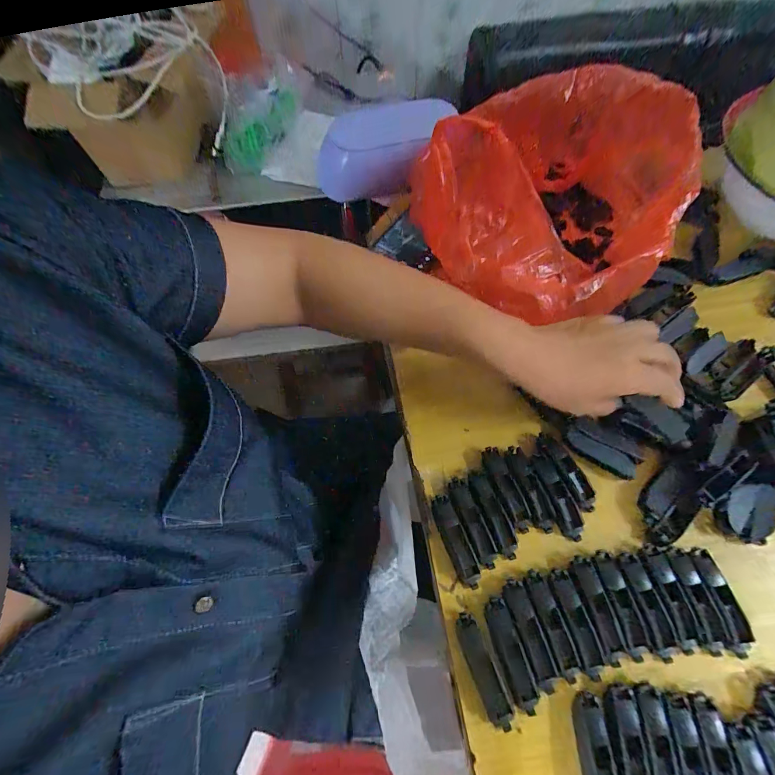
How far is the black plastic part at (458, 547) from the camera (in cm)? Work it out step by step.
Endpoints: (437, 494), (474, 587)
Real size ≈ 8.4 cm
Apparent size = √((474 - 437)² + (587 - 494)²) = 100 px
Focal length ≈ 370 px
Distance from the camera = focal length · real size / apparent size = 370 · 8.4 / 100 = 31.1 cm
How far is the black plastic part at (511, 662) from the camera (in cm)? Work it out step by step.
Endpoints: (490, 599), (533, 713)
Real size ≈ 9.1 cm
Apparent size = √((533 - 490)² + (713 - 599)²) = 122 px
Distance from the camera = focal length · real size / apparent size = 370 · 9.1 / 122 = 27.6 cm
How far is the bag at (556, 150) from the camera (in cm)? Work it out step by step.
Endpoints: (410, 189), (700, 189)
Real size ≈ 30.4 cm
Apparent size = 700 - 410 = 290 px
Distance from the camera = focal length · real size / apparent size = 370 · 30.4 / 290 = 38.8 cm
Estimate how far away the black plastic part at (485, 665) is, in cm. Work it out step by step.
Endpoints: (461, 613), (507, 731)
Real size ≈ 9.4 cm
Apparent size = √((507 - 461)² + (731 - 613)²) = 127 px
Distance from the camera = focal length · real size / apparent size = 370 · 9.4 / 127 = 27.4 cm
